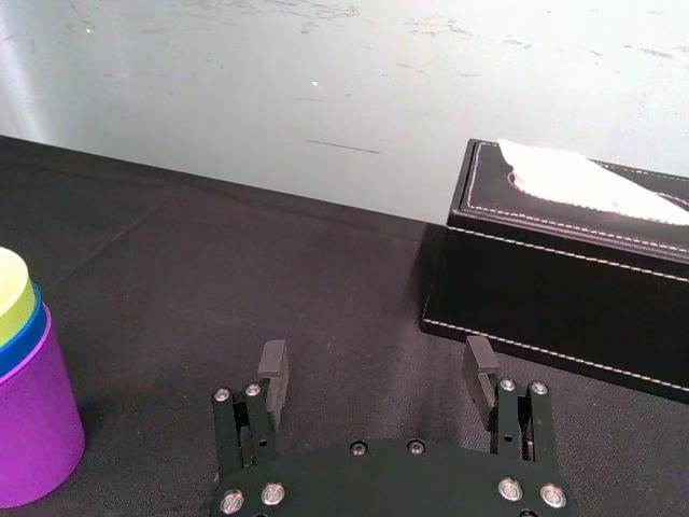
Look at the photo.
The distance between the lens and the point at column 398, row 448 is 0.122 m.
The image puts the point at column 299, row 264 at a depth of 0.342 m.
The point at column 433, row 312 appears at a camera distance of 0.280 m.
The distance of the point at column 433, row 312 from the point at column 299, row 264 is about 0.118 m.
